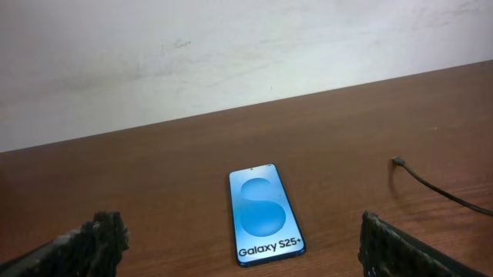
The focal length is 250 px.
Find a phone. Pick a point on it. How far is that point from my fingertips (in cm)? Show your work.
Where the fingertips would meet: at (244, 227), depth: about 9.5 cm
Phone: at (269, 241), depth: about 27.4 cm
Forward = object depth - fingertip depth = 27.4 - 9.5 = 17.9 cm
Right of the fingertips: about 2.6 cm
Down from the fingertips: about 7.9 cm
Distance = sqrt(forward^2 + right^2 + down^2) = sqrt(17.9^2 + 2.6^2 + 7.9^2) = 19.7 cm
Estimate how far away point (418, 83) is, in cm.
58.6
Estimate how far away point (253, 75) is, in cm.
59.4
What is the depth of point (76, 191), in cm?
42.1
